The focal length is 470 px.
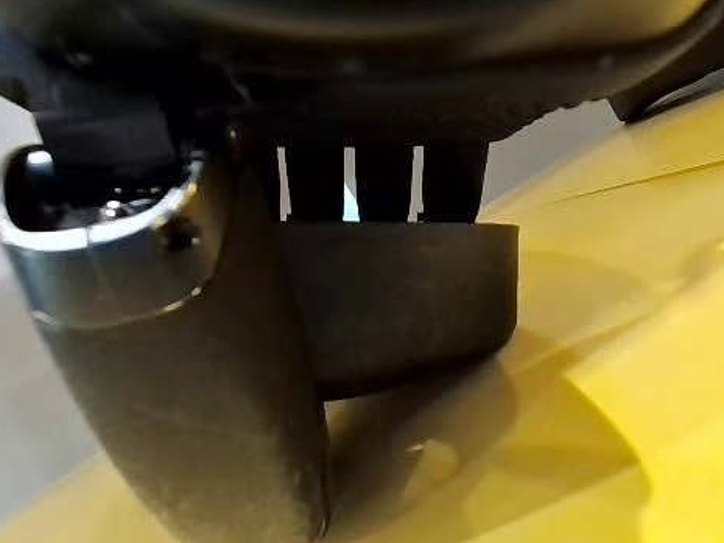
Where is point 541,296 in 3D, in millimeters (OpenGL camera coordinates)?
(51, -7, -136)

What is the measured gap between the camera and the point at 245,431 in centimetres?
6.5

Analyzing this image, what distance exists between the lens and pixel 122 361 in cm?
5.6

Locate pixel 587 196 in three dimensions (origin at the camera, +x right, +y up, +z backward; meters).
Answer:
(0.104, 0.035, -0.221)

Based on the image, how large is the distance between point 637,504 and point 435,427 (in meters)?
0.05

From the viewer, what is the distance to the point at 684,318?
0.09 m

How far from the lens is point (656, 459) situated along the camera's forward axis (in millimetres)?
67

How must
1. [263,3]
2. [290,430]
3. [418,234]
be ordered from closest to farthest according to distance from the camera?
1. [263,3]
2. [290,430]
3. [418,234]

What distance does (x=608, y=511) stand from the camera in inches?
2.53

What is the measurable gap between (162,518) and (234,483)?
0.02 m

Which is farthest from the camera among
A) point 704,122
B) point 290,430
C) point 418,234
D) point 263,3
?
point 704,122

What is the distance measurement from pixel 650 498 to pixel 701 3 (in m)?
0.06

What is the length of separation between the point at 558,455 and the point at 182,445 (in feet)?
0.19

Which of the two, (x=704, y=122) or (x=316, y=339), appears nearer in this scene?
(x=316, y=339)

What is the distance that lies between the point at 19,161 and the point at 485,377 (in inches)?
3.90

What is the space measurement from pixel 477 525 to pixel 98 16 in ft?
0.28

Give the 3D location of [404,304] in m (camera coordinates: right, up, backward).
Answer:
(0.009, -0.007, -0.097)

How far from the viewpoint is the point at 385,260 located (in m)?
0.09

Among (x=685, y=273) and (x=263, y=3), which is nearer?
(x=263, y=3)

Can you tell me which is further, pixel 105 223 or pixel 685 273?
pixel 685 273

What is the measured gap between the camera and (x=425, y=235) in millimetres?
97

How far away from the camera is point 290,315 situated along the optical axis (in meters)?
0.07

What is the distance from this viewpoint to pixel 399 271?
95mm
